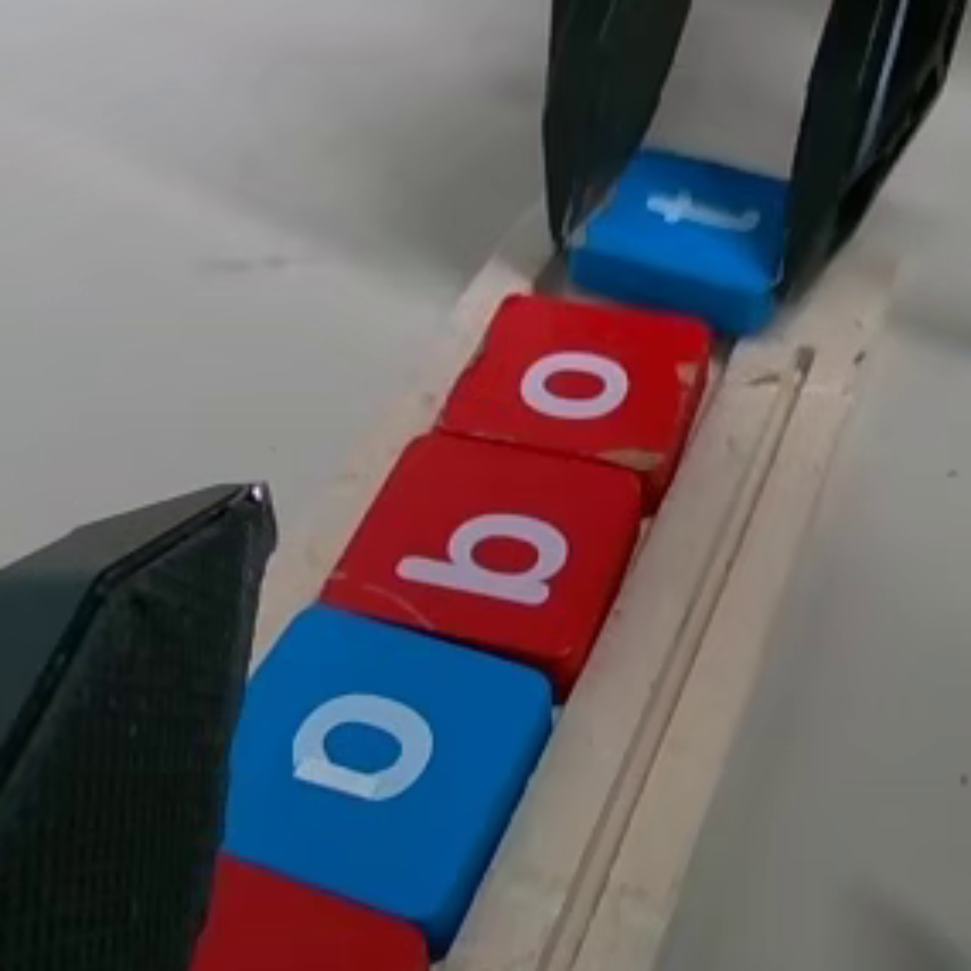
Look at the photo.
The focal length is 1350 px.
Exceeds 2 cm in width: the red letter block @ <488, 546>?
(A) Yes (B) No
(A) Yes
Give me the range from the camera to the red letter block @ <488, 546>.
(A) 15.9 cm (B) 33.5 cm (C) 70.7 cm
(A) 15.9 cm
